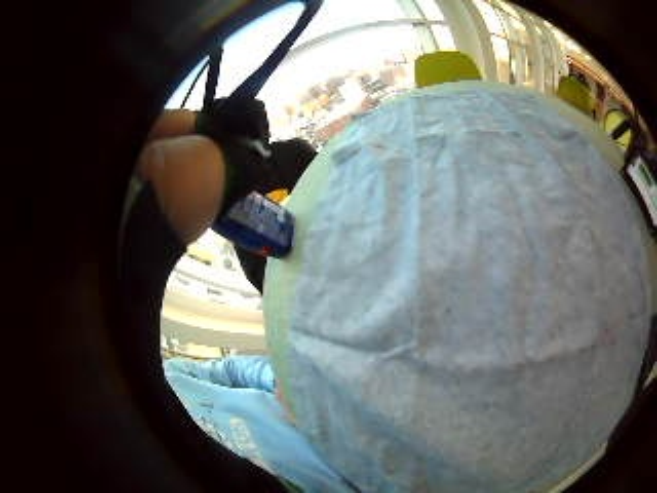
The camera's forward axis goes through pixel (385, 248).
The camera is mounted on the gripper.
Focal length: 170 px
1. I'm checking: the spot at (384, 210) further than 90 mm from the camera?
yes
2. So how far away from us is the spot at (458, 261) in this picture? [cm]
Around 13.2 cm.
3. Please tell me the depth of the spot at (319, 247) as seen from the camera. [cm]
Estimated at 21.9 cm.
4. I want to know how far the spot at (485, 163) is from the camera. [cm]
It's about 15.4 cm away.
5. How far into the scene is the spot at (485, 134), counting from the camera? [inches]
Estimated at 6.7 in.
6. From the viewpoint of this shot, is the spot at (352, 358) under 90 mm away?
no
